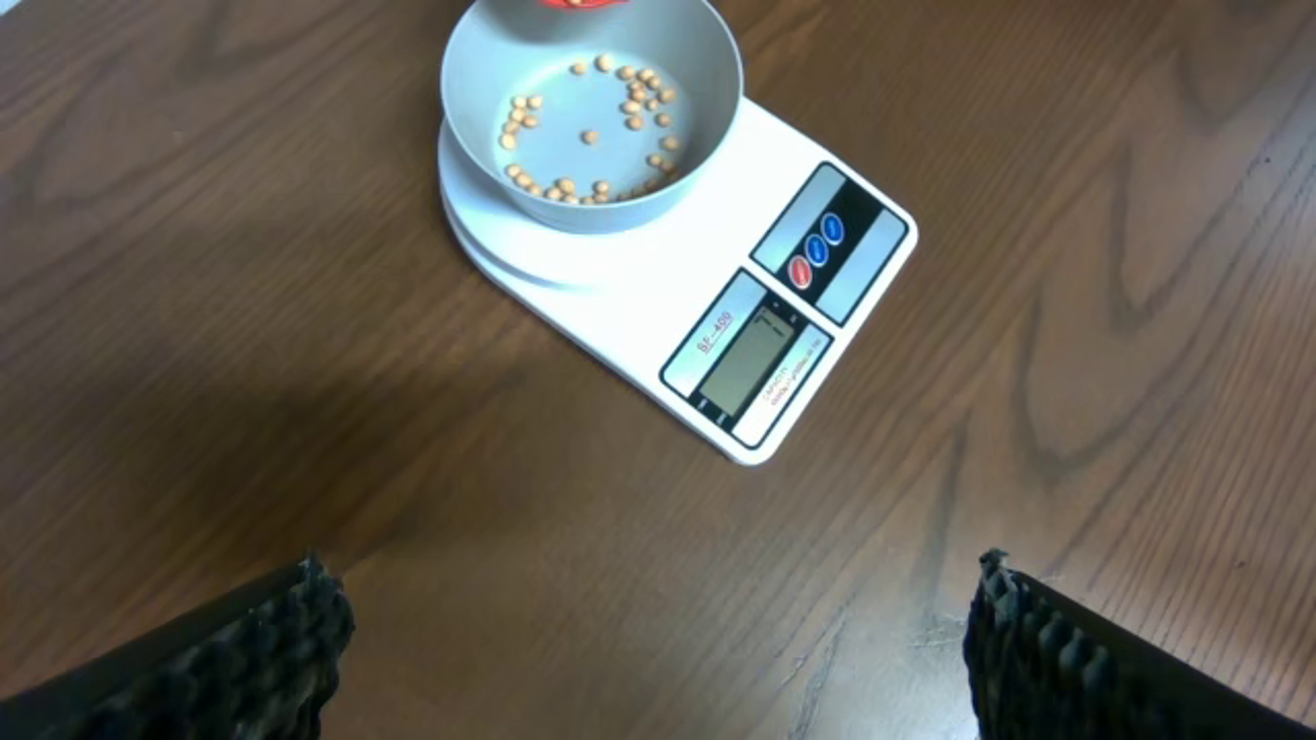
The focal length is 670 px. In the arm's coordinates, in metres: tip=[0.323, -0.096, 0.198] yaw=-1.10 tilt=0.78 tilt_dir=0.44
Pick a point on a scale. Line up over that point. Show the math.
Scale: at (714, 301)
Spot straight below the gripper: (644, 595)
Error right in the image ≈ 0.030 m
Error up in the image ≈ 0.129 m
Image right, in the arm's axes = (cos(yaw), sin(yaw)) = (cos(-1.10), sin(-1.10)) = (0.454, -0.891)
Image up, in the arm's axes = (-sin(yaw), cos(yaw)) = (0.891, 0.454)
Move = error right · image right + error up · image up = 0.030 · (0.454, -0.891) + 0.129 · (0.891, 0.454) = (0.129, 0.032) m
Target = tip + move = (0.323, -0.096) + (0.129, 0.032) = (0.452, -0.064) m
Length of the move = √(0.129² + 0.032²) = 0.133 m
Lined up already (within 0.02 m)? 0.133 ≥ 0.02, so no
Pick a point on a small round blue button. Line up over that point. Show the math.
Small round blue button: at (833, 229)
Spot straight below the gripper: (644, 595)
Error right in the image ≈ 0.088 m
Error up in the image ≈ 0.169 m
Image right, in the arm's axes = (cos(yaw), sin(yaw)) = (cos(-1.10), sin(-1.10)) = (0.454, -0.891)
Image up, in the arm's axes = (-sin(yaw), cos(yaw)) = (0.891, 0.454)
Move = error right · image right + error up · image up = 0.088 · (0.454, -0.891) + 0.169 · (0.891, 0.454) = (0.191, -0.002) m
Target = tip + move = (0.323, -0.096) + (0.191, -0.002) = (0.514, -0.098) m
Length of the move = √(0.191² + (-0.002)²) = 0.191 m
Lined up already (within 0.02 m)? 0.191 ≥ 0.02, so no
